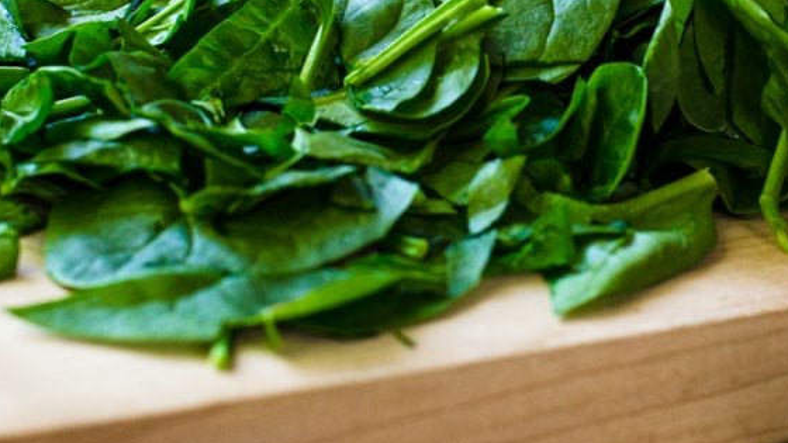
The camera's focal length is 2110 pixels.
Please, the length of the green leaf at (217, 244) in cm?
6.2 cm
Give the depth of the green leaf at (217, 244) relative to the camera. Report lengths in cm.
36.0 cm
